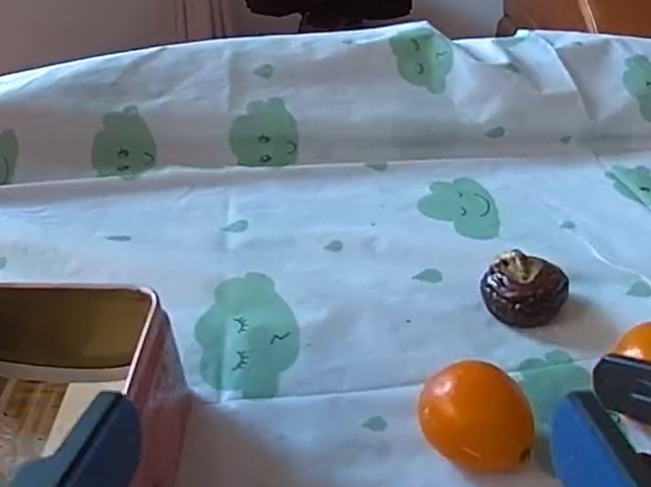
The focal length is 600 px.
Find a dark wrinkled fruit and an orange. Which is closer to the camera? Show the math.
Dark wrinkled fruit: pixel (520, 287), depth ~ 23.8 cm
Orange: pixel (477, 419), depth ~ 17.4 cm
Depths: 17.4 < 23.8
Closer to the camera: orange
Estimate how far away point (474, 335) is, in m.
0.240
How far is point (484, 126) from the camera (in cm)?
37.9
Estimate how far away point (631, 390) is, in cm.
15.7
